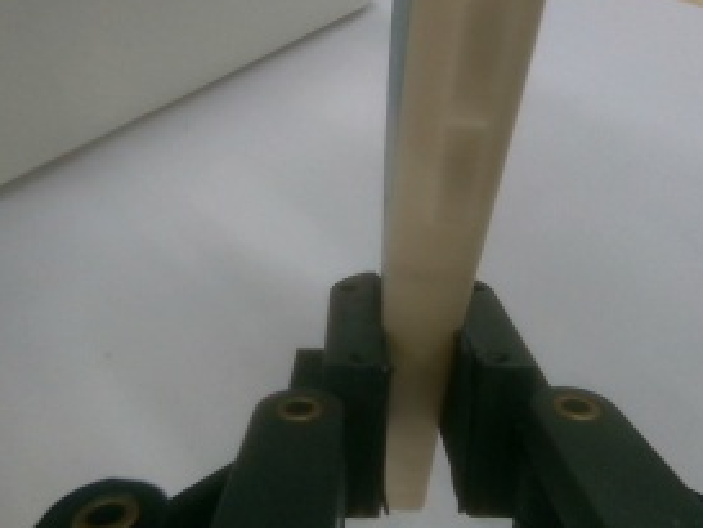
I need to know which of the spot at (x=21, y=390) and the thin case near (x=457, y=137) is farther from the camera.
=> spot at (x=21, y=390)
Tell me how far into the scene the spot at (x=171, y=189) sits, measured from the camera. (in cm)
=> 26.3
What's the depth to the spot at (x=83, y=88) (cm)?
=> 26.5
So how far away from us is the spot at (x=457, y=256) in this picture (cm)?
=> 7.4
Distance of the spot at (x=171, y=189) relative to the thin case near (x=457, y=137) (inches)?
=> 8.7
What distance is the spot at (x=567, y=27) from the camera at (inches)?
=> 12.6
